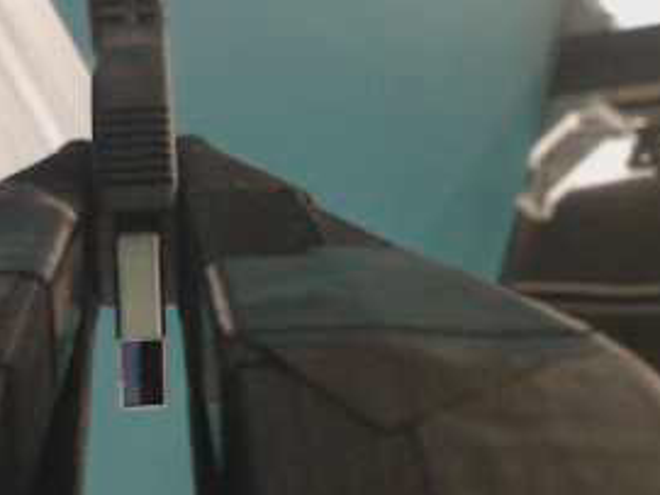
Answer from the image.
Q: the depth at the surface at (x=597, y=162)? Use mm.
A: 447 millimeters
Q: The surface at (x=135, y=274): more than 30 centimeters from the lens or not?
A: No
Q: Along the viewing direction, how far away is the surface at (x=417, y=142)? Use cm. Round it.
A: 41 centimeters
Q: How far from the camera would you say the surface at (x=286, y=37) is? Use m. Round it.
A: 0.37 meters
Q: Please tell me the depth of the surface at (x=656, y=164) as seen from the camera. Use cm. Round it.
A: 45 centimeters
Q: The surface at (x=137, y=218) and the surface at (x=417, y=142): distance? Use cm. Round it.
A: 26 centimeters
